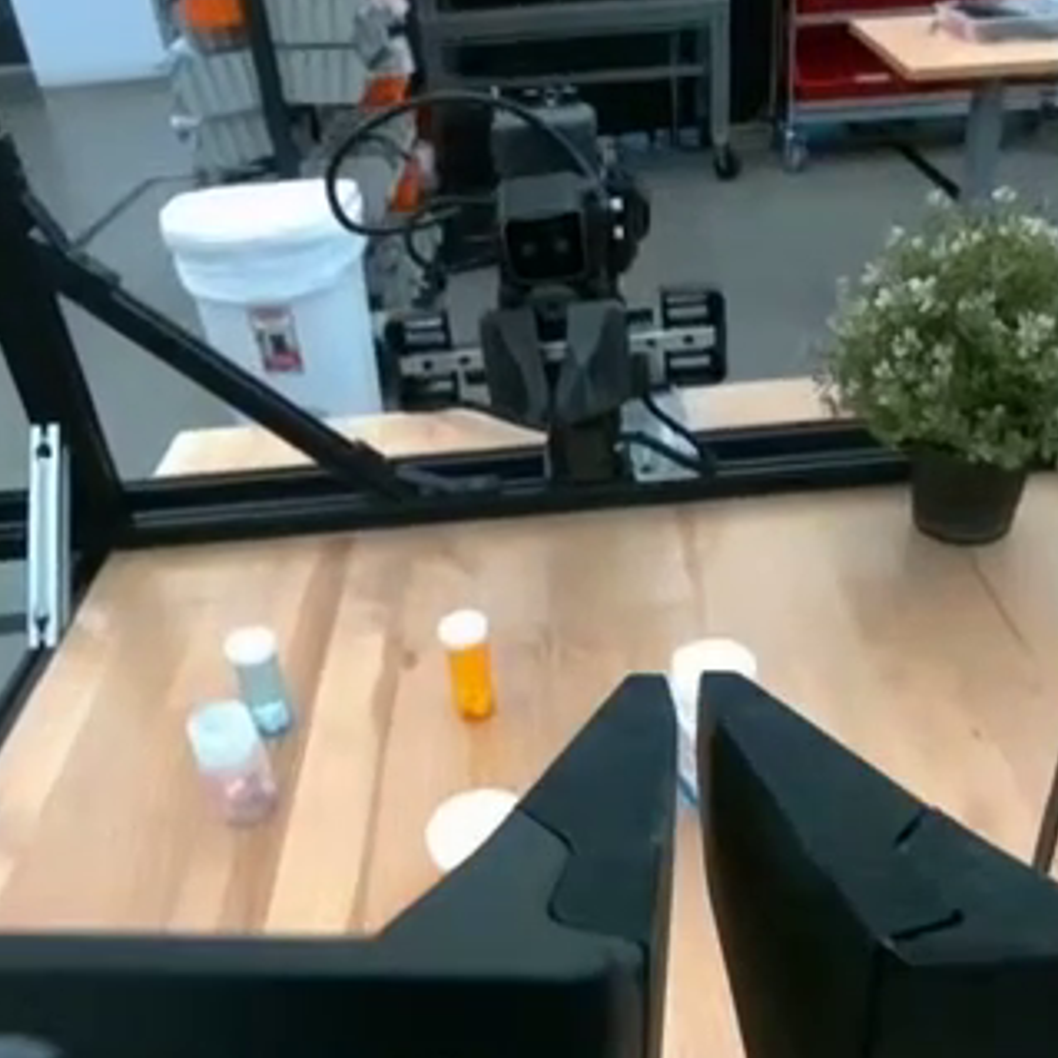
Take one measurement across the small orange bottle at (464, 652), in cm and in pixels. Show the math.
Actual size: about 6.4 cm
Opposite edges: (460, 611), (472, 720)
Size in the image = sqrt((472 - 460)^2 + (720 - 611)^2) = 110 px
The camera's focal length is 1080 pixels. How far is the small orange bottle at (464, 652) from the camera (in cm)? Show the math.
Distance = focal length * actual size / size in the image = 1080 * 6.4 / 110 = 62.8 cm
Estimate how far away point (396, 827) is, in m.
0.548
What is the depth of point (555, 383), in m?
0.588
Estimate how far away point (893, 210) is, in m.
3.770
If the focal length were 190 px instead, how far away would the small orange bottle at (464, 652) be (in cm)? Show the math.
Distance = focal length * actual size / size in the image = 190 * 6.4 / 110 = 11.1 cm
